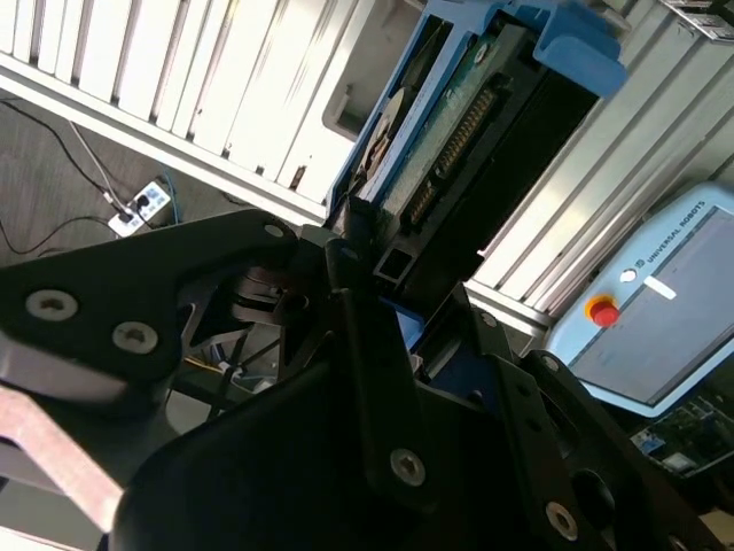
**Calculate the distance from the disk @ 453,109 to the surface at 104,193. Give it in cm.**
157.5 cm

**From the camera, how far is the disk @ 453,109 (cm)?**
11.4 cm

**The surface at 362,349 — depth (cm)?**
8.3 cm

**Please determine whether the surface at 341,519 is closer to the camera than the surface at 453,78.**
yep

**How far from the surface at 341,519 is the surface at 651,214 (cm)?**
54.9 cm

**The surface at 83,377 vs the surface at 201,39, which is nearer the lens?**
the surface at 83,377

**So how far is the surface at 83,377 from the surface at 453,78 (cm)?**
11.5 cm

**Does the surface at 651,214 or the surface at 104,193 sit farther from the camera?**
the surface at 104,193

